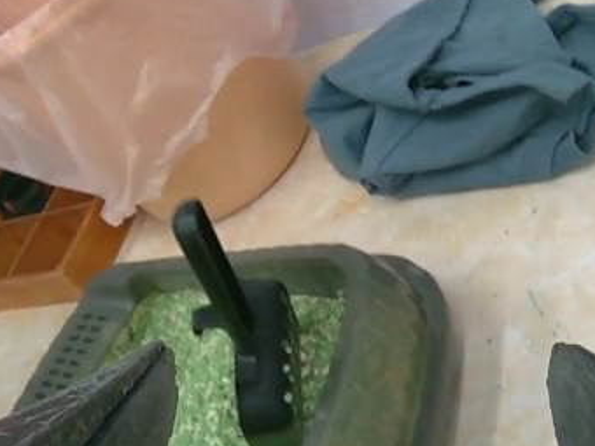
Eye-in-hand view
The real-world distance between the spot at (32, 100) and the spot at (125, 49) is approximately 8 centimetres.
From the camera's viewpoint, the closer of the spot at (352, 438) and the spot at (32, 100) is the spot at (352, 438).
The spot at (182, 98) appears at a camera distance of 55 centimetres.
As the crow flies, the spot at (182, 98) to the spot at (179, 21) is 6 centimetres.
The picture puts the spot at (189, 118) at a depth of 56 centimetres.
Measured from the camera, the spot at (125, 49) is 53 centimetres away.
